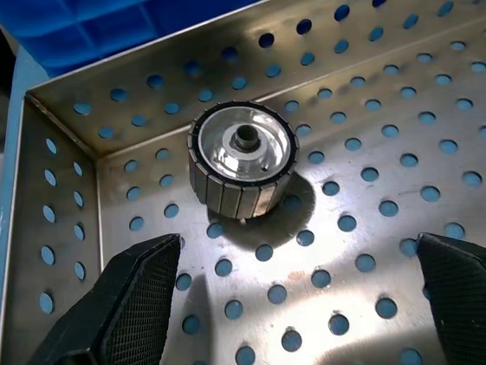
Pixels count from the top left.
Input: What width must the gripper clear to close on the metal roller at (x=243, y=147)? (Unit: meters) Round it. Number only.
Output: 0.03
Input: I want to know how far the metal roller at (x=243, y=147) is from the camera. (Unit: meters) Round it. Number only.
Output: 0.11
